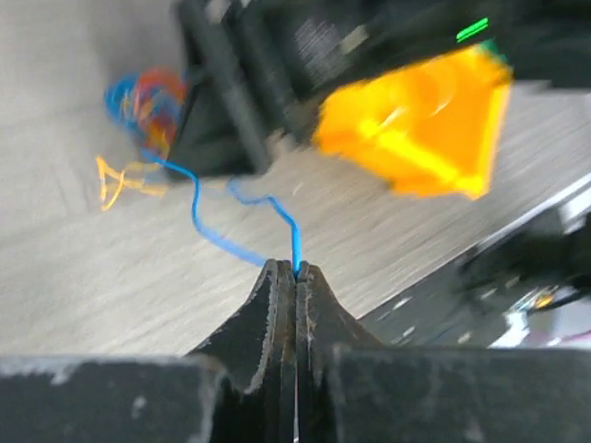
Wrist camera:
more distant: pixel 300,215 or pixel 39,255 = pixel 300,215
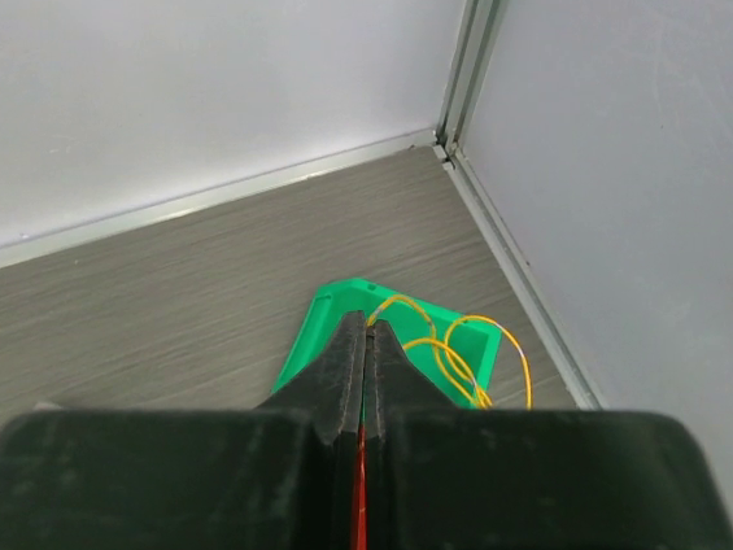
more distant: pixel 148,199 or pixel 541,12 = pixel 148,199
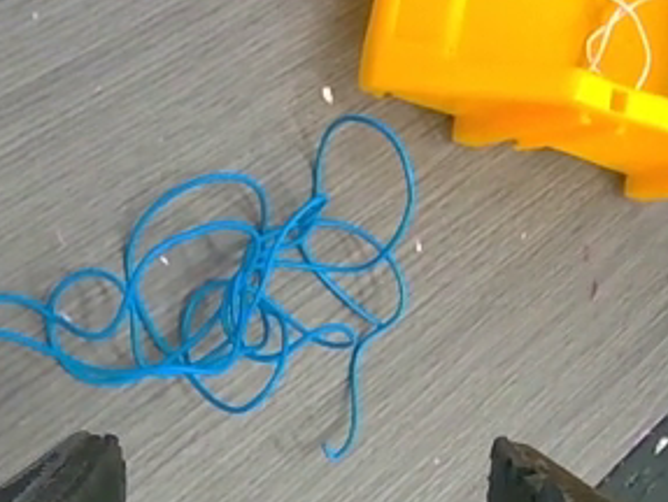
more distant: pixel 594,173 or pixel 226,166 = pixel 594,173
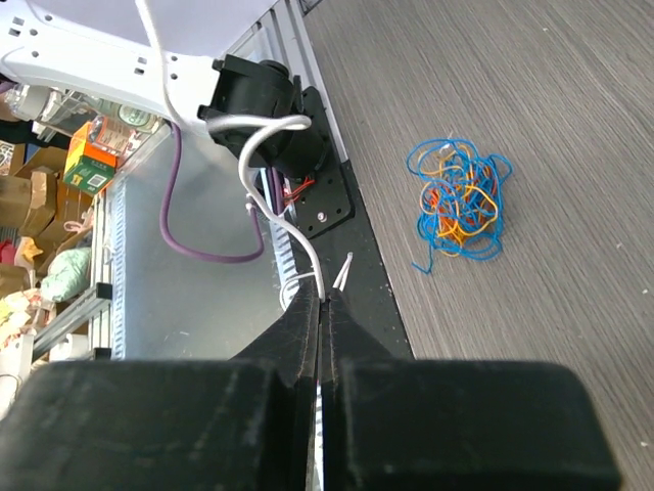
more distant: pixel 253,337 or pixel 124,308 = pixel 124,308
